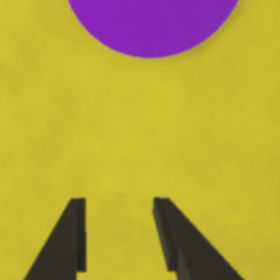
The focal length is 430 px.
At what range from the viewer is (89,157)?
25.4cm

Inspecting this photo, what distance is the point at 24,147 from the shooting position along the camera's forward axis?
0.248m

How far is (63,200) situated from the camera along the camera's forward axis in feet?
0.865

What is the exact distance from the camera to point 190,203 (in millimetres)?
272

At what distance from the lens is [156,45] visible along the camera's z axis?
0.228 metres
